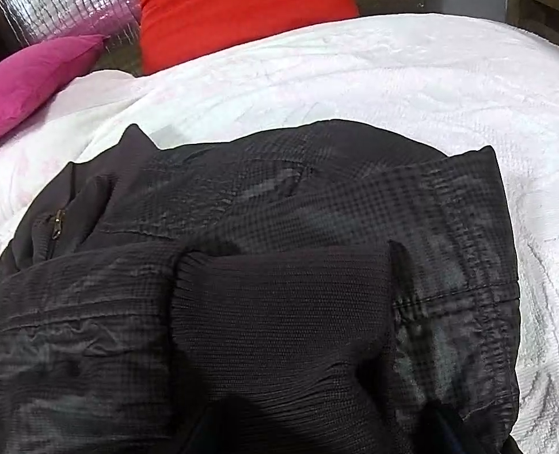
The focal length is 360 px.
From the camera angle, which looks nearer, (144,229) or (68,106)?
(144,229)

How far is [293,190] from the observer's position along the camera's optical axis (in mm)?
175

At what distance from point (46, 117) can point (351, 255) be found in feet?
1.798

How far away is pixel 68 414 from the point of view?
0.101 meters

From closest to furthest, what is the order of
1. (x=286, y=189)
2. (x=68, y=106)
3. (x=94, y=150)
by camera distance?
(x=286, y=189), (x=94, y=150), (x=68, y=106)

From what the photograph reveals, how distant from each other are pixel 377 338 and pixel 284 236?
59 millimetres

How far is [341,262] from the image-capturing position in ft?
0.362

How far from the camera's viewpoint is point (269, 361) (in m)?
0.101

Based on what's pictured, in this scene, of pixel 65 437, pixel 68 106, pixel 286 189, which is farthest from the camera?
pixel 68 106

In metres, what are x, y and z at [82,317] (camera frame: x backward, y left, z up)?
(-0.116, 0.076, -0.029)

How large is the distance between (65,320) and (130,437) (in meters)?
0.053

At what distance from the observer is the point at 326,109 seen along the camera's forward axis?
26.9 centimetres

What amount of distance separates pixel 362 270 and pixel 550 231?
0.401 ft

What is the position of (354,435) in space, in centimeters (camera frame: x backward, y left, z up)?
(-8.1, -2.0, -5.5)

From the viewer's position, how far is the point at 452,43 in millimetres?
341

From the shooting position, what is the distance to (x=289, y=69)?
35.1cm

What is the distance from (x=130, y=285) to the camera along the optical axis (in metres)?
0.118

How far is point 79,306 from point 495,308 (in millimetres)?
148

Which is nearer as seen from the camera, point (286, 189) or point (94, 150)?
point (286, 189)

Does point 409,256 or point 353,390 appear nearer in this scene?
point 353,390

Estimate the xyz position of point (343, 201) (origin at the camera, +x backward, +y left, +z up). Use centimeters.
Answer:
(-13.5, -2.4, 1.0)

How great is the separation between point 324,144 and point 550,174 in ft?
0.462

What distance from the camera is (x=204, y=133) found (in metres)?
0.299
